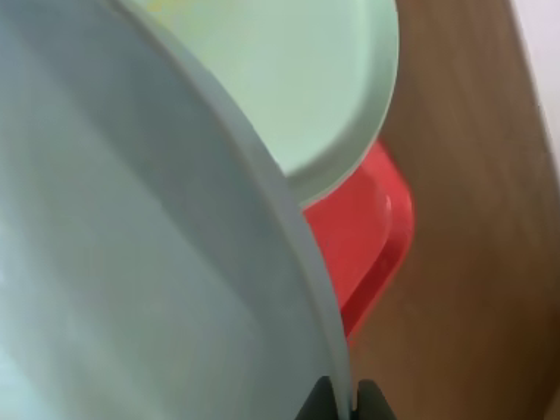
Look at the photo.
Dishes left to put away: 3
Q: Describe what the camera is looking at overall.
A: A large, smooth, pale blue-grey round object fills the left side of the view, very close to the camera. Behind it are a pale green round dish and a red item with rounded corners, both on a brown surface. The dark tips of a gripper show at the bottom edge.
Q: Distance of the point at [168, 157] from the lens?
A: Maybe 103 mm.
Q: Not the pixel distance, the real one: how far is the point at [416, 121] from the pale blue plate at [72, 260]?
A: ~334 mm
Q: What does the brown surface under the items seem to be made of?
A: Wood or a wood-look material
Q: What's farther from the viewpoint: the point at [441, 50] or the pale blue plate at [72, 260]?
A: The point at [441, 50] is more distant.
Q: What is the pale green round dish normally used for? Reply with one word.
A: Eating
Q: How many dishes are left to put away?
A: There are 3 dishes left to put away.
